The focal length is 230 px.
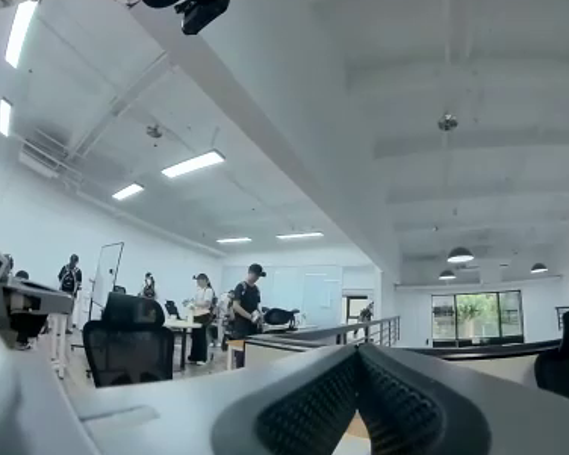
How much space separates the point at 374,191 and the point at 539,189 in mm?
3368

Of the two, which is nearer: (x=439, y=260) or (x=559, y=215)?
(x=559, y=215)

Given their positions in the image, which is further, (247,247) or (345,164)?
(247,247)

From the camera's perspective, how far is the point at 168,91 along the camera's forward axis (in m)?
2.81

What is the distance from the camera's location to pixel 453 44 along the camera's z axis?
150.9 cm

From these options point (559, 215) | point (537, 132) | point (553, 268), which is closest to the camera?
point (537, 132)

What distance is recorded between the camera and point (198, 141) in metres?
3.77

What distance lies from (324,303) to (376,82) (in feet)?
15.37

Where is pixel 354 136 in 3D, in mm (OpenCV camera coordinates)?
(810, -1128, 2613)

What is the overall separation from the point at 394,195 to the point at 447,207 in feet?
3.97

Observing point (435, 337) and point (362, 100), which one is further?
point (435, 337)

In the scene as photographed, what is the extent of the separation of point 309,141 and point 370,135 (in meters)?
1.81

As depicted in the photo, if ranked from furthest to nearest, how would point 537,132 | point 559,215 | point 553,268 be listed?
1. point 553,268
2. point 559,215
3. point 537,132

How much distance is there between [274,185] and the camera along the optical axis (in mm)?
4748

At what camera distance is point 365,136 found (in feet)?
9.81

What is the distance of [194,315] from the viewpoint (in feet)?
12.72

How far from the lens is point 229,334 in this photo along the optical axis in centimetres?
301.2

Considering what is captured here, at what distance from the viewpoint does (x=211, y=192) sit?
5328mm

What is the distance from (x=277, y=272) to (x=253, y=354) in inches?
195.76

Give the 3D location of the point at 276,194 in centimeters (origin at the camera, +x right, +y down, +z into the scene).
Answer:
(-18.9, -71.6, 506.7)

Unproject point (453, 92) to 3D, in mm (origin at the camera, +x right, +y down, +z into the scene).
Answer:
(1854, -1656, 1973)

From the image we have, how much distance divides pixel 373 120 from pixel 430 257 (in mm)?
4578

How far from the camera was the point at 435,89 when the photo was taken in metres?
2.04
